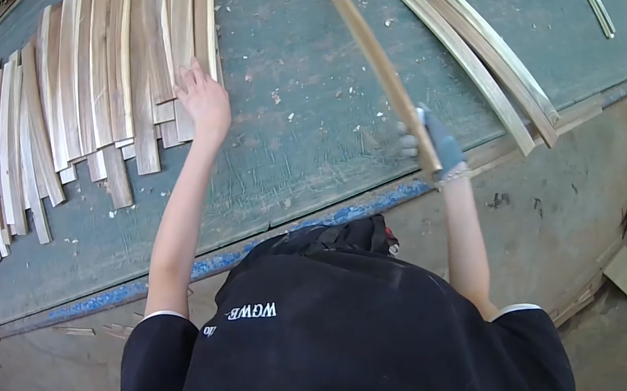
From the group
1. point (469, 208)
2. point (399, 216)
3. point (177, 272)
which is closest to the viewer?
point (177, 272)

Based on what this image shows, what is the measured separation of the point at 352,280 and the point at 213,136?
27.5 centimetres

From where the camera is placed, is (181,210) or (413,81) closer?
(181,210)

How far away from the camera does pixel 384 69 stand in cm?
42.6

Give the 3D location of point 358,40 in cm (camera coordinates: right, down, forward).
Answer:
(7.7, -26.1, 45.4)

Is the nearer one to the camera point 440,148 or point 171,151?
point 440,148

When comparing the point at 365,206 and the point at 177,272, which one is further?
the point at 365,206

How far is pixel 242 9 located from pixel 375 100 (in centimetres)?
31.1

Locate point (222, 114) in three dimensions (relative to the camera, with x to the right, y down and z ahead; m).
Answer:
(-0.132, -0.117, 0.412)

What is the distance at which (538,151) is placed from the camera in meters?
1.420

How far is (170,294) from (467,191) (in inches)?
15.87

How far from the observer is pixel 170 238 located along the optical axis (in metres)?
0.338

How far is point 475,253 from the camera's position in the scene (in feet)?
1.221

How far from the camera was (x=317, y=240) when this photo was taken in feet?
1.420

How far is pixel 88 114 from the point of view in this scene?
0.454m

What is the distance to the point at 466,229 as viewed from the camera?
38.3 centimetres

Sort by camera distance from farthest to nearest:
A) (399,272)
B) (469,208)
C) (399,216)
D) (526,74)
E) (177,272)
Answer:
(399,216)
(526,74)
(469,208)
(177,272)
(399,272)

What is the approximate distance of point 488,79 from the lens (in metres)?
0.499

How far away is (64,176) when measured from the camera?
1.568 feet

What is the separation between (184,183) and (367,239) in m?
0.279

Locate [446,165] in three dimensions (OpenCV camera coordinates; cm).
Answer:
(19.2, -4.3, 40.5)

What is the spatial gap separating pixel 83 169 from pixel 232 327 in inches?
21.10

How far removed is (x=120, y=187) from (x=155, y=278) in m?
0.277
